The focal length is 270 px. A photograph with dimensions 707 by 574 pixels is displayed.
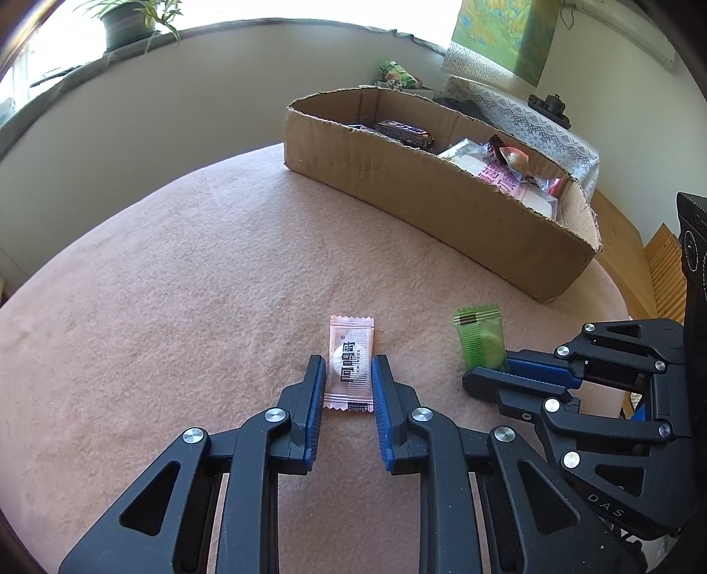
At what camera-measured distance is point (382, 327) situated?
14.2cm

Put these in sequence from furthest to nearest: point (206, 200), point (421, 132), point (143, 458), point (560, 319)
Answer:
1. point (421, 132)
2. point (206, 200)
3. point (560, 319)
4. point (143, 458)

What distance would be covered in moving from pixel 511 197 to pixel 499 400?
107 mm

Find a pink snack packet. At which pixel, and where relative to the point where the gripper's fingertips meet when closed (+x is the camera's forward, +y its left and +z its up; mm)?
(349, 361), offset (-7, -1, 3)

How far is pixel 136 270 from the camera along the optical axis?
0.145m

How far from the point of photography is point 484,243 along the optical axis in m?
0.163

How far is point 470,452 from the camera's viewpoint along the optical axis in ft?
0.211

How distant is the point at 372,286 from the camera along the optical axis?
0.518 feet

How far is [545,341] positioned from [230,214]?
0.790 feet

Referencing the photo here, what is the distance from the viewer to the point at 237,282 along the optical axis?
0.489ft

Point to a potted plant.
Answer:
(128, 22)

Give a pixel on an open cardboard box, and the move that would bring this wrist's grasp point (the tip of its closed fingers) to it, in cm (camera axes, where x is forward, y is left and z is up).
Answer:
(442, 198), offset (2.7, -5.9, 9.4)

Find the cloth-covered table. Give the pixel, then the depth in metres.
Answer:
(176, 287), 0.142 metres

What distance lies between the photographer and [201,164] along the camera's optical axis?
1.759 feet

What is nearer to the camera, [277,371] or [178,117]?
[277,371]

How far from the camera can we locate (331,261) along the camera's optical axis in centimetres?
16.6

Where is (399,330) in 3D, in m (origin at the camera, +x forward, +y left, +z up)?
(0.142, -0.027, -0.020)

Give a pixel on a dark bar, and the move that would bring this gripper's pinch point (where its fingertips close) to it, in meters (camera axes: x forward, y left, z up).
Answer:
(404, 130), offset (0.127, -0.062, 0.213)

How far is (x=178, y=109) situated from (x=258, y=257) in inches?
20.89

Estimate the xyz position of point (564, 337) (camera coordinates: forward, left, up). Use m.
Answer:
(0.149, -0.156, -0.033)

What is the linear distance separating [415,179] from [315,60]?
0.648 m

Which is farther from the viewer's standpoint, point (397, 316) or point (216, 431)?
point (397, 316)
